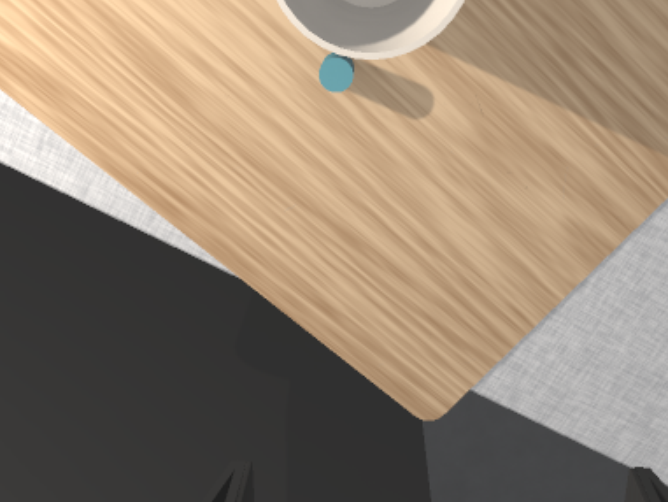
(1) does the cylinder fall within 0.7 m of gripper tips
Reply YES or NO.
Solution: YES
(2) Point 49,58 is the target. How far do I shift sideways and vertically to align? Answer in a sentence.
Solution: Adjust 0.202 m to the left and 0.024 m up.
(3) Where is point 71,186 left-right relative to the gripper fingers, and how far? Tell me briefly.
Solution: Best guess: 0.200 m to the left.
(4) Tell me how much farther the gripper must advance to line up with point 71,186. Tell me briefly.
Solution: Approx. 0.350 m.
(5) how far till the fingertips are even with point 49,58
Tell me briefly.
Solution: 0.350 m more.
